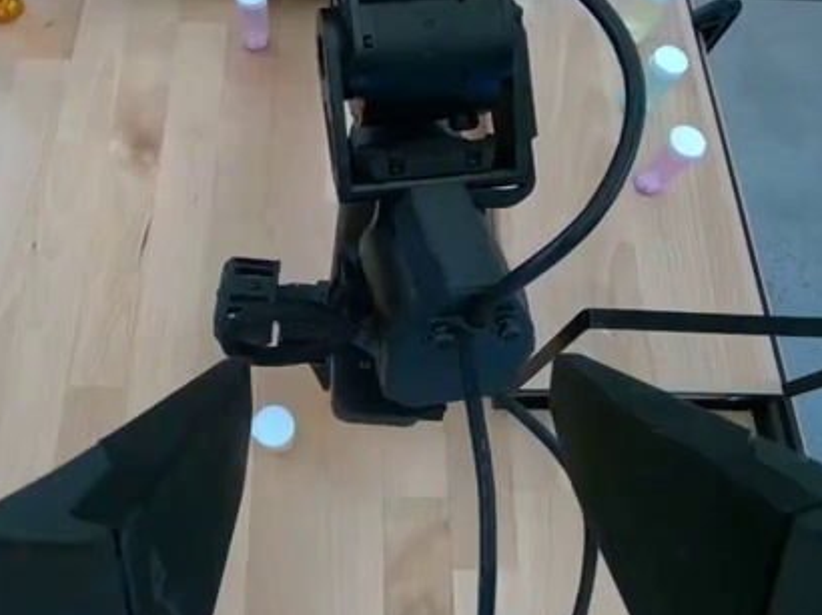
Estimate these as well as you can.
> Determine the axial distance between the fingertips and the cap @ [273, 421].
26.0 cm
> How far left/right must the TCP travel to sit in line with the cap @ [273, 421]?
left by 5.7 cm
